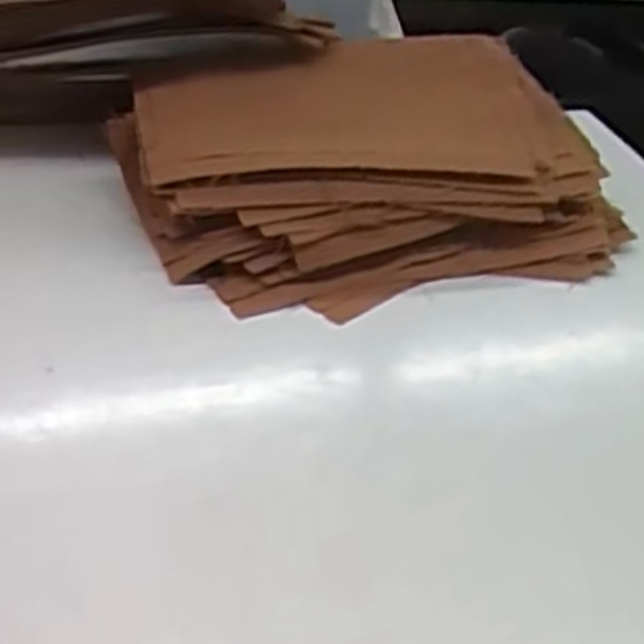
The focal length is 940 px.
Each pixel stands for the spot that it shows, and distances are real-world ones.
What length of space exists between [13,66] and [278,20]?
0.480 ft

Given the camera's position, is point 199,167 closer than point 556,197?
Yes

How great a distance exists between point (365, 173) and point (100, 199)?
0.144 meters

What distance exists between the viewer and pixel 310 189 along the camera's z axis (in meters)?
0.468

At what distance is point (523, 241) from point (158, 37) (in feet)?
0.751

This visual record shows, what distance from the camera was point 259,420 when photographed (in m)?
0.476

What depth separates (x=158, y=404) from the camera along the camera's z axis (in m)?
0.465

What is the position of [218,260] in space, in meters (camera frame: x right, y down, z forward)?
(-0.050, -0.030, 0.455)

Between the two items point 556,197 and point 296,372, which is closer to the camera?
point 296,372

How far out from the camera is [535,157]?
1.712ft

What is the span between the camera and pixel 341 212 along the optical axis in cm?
46.9

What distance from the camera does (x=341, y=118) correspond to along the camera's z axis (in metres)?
0.485

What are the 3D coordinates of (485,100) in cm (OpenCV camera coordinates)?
(9.0, -12.2, 52.1)

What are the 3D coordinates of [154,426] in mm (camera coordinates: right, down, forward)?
(-85, 53, 470)

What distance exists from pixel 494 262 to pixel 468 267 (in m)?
0.016

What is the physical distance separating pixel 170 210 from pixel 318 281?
81 mm

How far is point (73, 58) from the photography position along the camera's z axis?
0.513 m

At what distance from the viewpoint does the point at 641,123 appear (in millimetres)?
1952

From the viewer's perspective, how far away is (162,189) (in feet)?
1.497

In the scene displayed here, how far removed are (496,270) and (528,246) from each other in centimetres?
2.4

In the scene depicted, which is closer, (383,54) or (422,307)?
(422,307)
